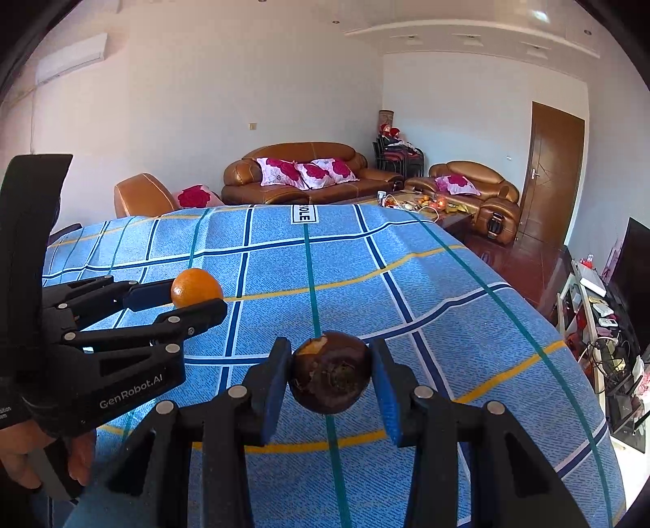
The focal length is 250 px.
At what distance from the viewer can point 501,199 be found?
248.2 cm

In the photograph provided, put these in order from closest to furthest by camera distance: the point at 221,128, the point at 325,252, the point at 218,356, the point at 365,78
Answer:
1. the point at 218,356
2. the point at 325,252
3. the point at 221,128
4. the point at 365,78

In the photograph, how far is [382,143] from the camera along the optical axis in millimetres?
3389

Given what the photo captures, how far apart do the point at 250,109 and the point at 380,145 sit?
207.8 centimetres

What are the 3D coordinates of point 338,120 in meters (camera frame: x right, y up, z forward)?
(0.155, 2.319, 3.089)

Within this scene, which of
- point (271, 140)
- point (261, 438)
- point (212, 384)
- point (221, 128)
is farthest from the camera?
point (271, 140)

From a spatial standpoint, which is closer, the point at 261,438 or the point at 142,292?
the point at 261,438

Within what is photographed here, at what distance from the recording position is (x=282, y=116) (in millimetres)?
2535

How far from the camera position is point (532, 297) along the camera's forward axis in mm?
1682

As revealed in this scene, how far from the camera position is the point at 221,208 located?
34.2 centimetres

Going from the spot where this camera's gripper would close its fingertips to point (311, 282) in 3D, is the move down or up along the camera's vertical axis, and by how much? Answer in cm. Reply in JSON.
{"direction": "up", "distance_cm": 3.4}

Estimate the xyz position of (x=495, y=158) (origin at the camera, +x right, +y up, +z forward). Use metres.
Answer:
(2.444, 1.775, 2.715)

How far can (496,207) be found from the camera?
7.551 feet

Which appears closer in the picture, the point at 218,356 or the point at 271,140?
the point at 218,356

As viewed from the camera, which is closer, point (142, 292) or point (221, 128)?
point (142, 292)

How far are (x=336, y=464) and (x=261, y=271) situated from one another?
0.694ft

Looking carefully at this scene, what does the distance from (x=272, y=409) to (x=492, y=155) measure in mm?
4050

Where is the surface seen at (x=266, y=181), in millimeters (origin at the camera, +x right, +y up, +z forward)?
(-577, 917, 2161)

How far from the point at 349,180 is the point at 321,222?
2674mm

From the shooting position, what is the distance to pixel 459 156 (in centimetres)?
308.2

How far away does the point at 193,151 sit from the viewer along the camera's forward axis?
6.691 feet

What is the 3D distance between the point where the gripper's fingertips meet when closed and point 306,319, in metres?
0.099

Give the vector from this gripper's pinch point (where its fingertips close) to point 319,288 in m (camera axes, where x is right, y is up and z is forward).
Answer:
(-0.010, 0.027, 0.126)

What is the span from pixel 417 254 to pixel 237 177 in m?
2.436

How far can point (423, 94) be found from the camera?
2974 mm

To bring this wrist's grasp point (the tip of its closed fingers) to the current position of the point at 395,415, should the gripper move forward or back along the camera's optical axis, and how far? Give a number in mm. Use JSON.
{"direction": "back", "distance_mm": 63}

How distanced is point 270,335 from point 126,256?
28.0 centimetres
